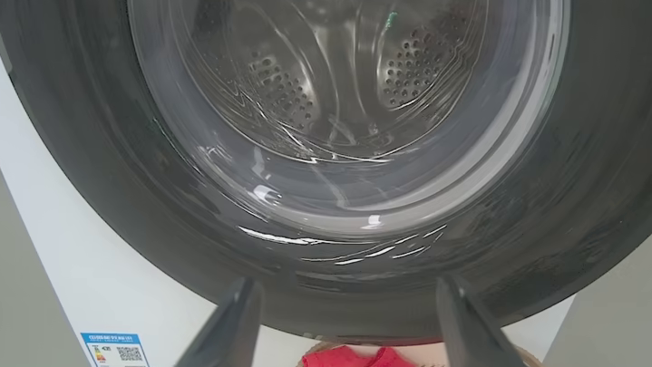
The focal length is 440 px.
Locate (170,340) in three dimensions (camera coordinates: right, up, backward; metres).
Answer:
(-0.186, -0.187, -0.516)

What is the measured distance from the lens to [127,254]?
45.7 cm

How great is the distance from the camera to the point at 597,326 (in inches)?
29.57

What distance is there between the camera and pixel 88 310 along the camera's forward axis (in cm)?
49.0

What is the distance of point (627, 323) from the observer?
0.762 metres

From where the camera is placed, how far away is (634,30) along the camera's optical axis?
1.068 ft

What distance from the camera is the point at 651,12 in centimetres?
31.2

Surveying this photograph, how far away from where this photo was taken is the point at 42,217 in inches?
17.13

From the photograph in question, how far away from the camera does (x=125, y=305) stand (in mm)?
490

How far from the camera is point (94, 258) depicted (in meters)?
0.461
